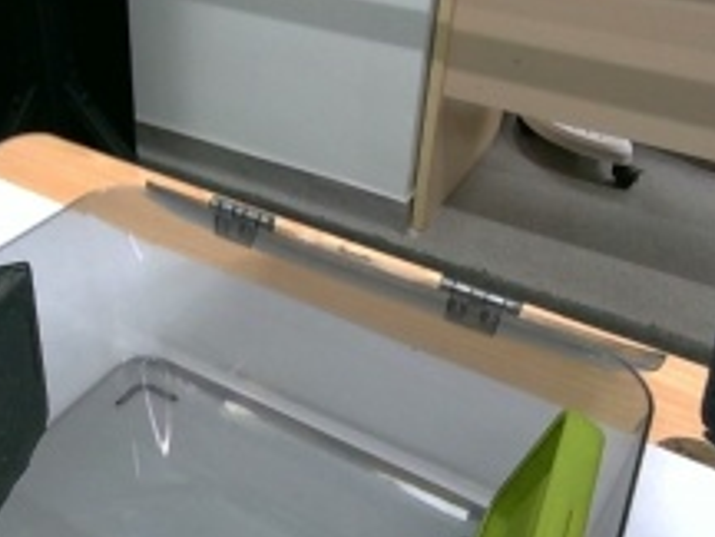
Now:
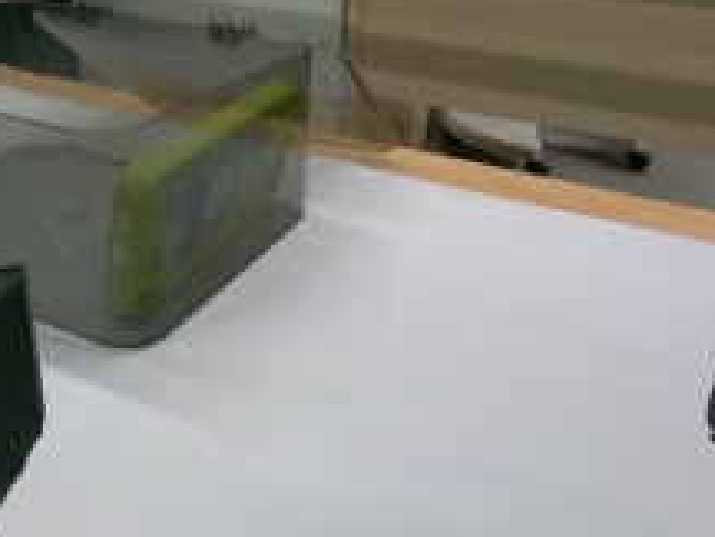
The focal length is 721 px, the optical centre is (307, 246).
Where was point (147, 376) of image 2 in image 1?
out of view
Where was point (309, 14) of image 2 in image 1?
[394, 7]
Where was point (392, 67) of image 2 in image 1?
[485, 70]
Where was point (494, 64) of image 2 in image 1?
[608, 76]
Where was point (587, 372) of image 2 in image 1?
out of view
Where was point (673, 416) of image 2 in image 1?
out of view
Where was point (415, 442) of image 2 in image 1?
out of view
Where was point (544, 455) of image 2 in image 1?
out of view
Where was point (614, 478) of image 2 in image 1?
out of view
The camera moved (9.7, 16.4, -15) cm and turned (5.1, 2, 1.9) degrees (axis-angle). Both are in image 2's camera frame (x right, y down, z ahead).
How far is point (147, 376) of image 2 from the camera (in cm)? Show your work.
Same point in image 1: out of view, so can't triangulate
Depth ≈ 29.0 cm
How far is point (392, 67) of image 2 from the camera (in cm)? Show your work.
Same point in image 1: (485, 70)
Lens distortion: small
Without the rotation = (485, 70) rotated by (-5.1, -2, -1.9) degrees = (451, 133)
Disparity in y = 133 - 67 = 66 px
Pixels from centre = 133 - 246 = -113 px
Depth = (focal length · move down - pixels from centre · move ahead) / disparity = (721 · 16.4 - (-113) · (-15)) / 66 = (11824.4 - 1695) / 66 = 10129.4 / 66 = 153.5 cm
